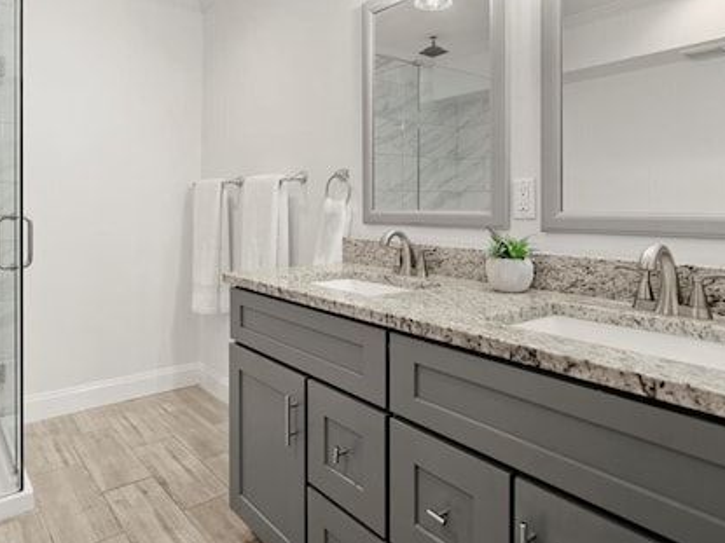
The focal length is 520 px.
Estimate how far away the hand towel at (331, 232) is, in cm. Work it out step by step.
Endpoints: (338, 198), (326, 266)
Physical span: about 27.6 cm
Apparent span = sqrt((338 - 326)^2 + (266 - 198)^2) = 69 px
Depth = focal length * physical span / apparent span = 520 * 27.6 / 69 = 208.0 cm
